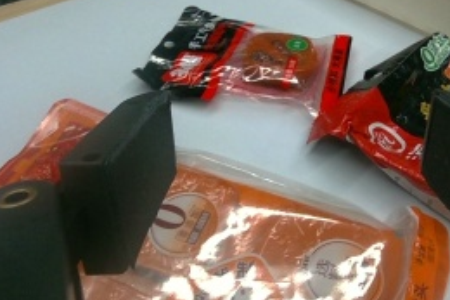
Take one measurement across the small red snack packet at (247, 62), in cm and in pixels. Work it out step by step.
True span ≈ 15.4 cm
Edges: (158, 46), (343, 80)
Apparent span = √((343 - 158)² + (80 - 46)²) = 188 px
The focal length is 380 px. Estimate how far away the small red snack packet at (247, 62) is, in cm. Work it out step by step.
Distance = focal length · true span / apparent span = 380 · 15.4 / 188 = 31.1 cm
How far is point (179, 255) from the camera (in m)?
0.174
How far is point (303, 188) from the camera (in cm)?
22.1
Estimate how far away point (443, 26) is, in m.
0.330
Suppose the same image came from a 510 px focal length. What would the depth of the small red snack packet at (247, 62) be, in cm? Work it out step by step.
Distance = focal length · true span / apparent span = 510 · 15.4 / 188 = 41.8 cm
